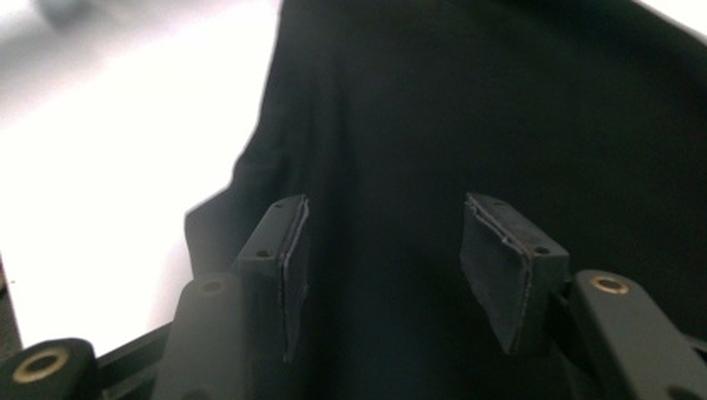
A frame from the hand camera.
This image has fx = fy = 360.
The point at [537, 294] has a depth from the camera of 70 mm.
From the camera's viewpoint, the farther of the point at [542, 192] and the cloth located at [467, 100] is the cloth located at [467, 100].
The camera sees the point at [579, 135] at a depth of 161 mm.
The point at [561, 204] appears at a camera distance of 138 mm.
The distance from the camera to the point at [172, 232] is 163 mm.
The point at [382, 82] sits 194 mm from the camera.
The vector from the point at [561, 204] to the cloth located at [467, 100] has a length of 69 mm.
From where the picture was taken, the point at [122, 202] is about 177 mm away.
